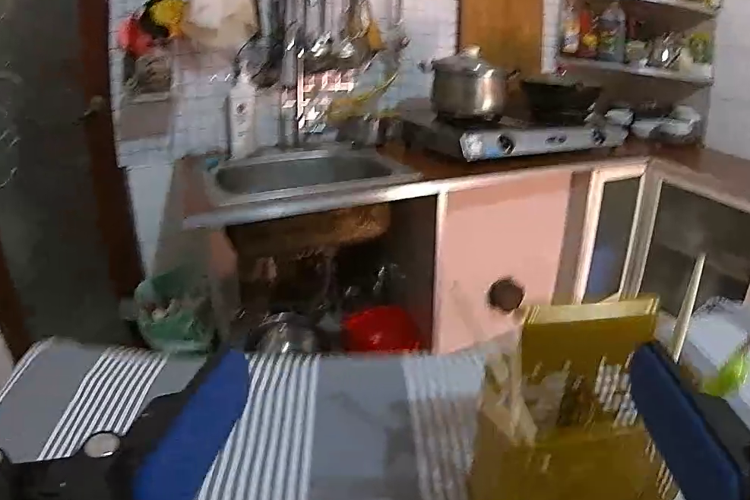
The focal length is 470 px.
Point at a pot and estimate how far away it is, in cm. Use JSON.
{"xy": [468, 88], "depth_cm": 134.9}
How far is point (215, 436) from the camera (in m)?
0.089
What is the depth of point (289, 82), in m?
1.127
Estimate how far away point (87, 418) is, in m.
0.331
